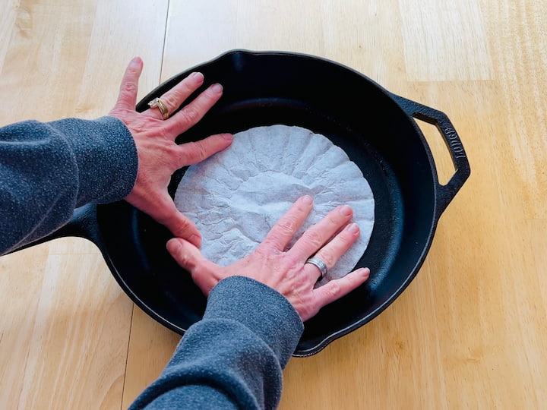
the point at (x=250, y=174) depth (from camera) (cm): 72.1
the white paper filter at (x=270, y=191) camera distance (cm): 71.0
Distance (the skillet handle at (x=451, y=146), the white paper filter at (x=270, y=191)) (cm): 17.5
straight-line distance the point at (x=107, y=332) to the point at (x=173, y=219) (cm): 11.8
viewer distance to the skillet handle at (x=451, y=146) (cm): 66.4
line length the point at (x=250, y=174) to the point at (x=282, y=195) (cm): 3.9
camera-to-point at (x=173, y=219) distance (cm): 67.5
